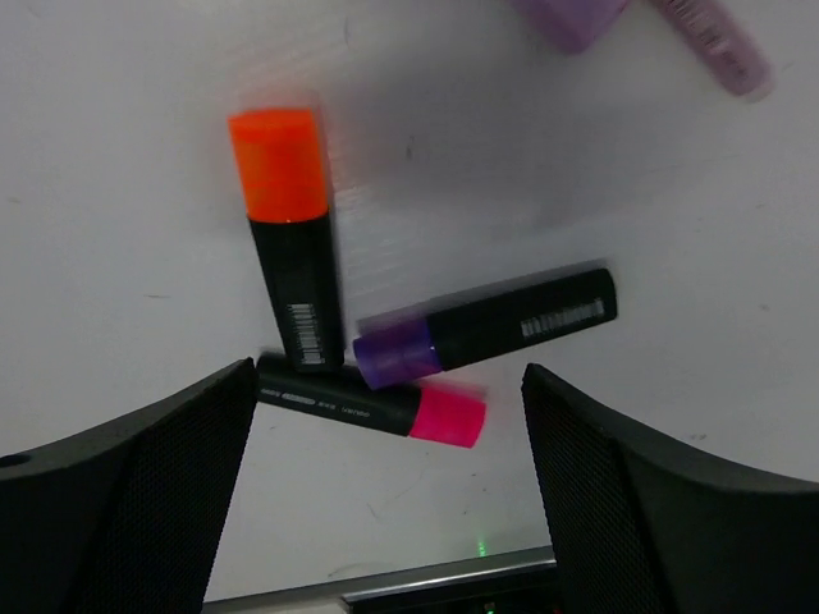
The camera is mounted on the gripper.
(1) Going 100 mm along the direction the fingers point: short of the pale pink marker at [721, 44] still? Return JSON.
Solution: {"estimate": false}
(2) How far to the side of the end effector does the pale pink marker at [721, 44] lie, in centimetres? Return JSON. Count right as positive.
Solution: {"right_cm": 9.6}
